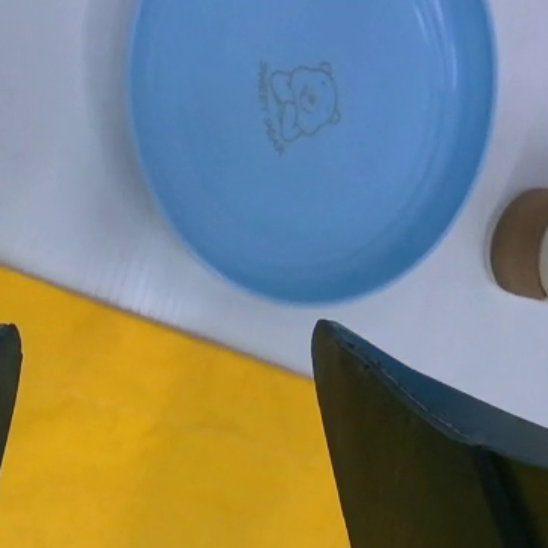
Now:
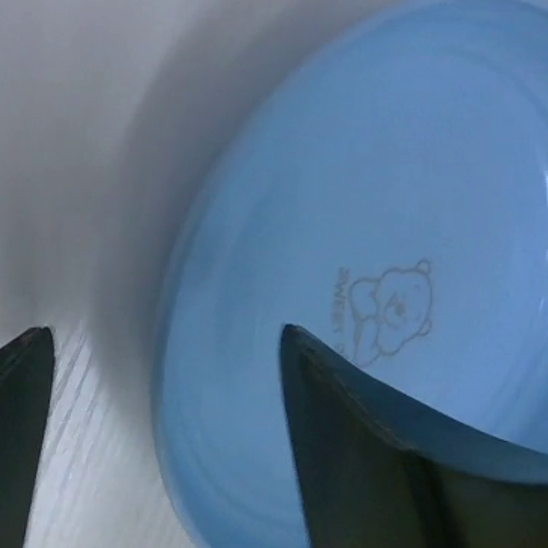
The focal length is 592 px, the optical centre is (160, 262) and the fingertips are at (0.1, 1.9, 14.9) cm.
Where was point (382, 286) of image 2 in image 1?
[295, 78]
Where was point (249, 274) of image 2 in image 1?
[194, 63]
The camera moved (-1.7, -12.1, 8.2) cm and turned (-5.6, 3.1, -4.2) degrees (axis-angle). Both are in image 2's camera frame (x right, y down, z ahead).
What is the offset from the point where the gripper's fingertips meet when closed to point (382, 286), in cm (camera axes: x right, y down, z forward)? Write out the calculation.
Match in image 1: (295, 78)
Lens distortion: small
Corrected for the turn = (295, 78) rotated by (5.6, -3.1, 4.2) degrees = (281, 25)
Shift in y = 25 - 286 = -261 px
Pixels from centre = 25 - 262 = -237 px
Depth = (focal length * move down - pixels from centre * move ahead) / shift = (592 * (-12.1) - (-237) * 8.2) / (-261) = (-7163.2 - (-1943.4)) / (-261) = -5219.8 / (-261) = 20.0 cm
Right of the camera = (x - centre x) * depth / focal length = (382 - 160) * 20.0 / 592 = 7.5 cm
Down from the camera = (y - centre y) * depth / focal length = (286 - 262) * 20.0 / 592 = 0.8 cm
From the fingertips = (right, down, depth) - fingertips = (7.5, 0.8, 20.0) - (0.1, 1.9, 14.9) = (7.4, -1.1, 5.1) cm
Would the fingertips close on that exact spot? no
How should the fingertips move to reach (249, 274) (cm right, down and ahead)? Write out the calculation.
Match in image 1: (194, 63)
Lens distortion: small
Corrected for the turn = (194, 63) rotated by (5.6, -3.1, 4.2) degrees = (180, -1)
Shift in y = -1 - 274 = -275 px
Pixels from centre = -1 - 262 = -263 px
Depth = (focal length * move down - pixels from centre * move ahead) / shift = (592 * (-12.1) - (-263) * 8.2) / (-275) = (-7163.2 - (-2156.6)) / (-275) = -5006.6 / (-275) = 18.2 cm
Right of the camera = (x - centre x) * depth / focal length = (249 - 160) * 18.2 / 592 = 2.7 cm
Down from the camera = (y - centre y) * depth / focal length = (274 - 262) * 18.2 / 592 = 0.4 cm
From the fingertips = (right, down, depth) - fingertips = (2.7, 0.4, 18.2) - (0.1, 1.9, 14.9) = (2.6, -1.5, 3.3) cm
Would the fingertips close on that exact spot? no
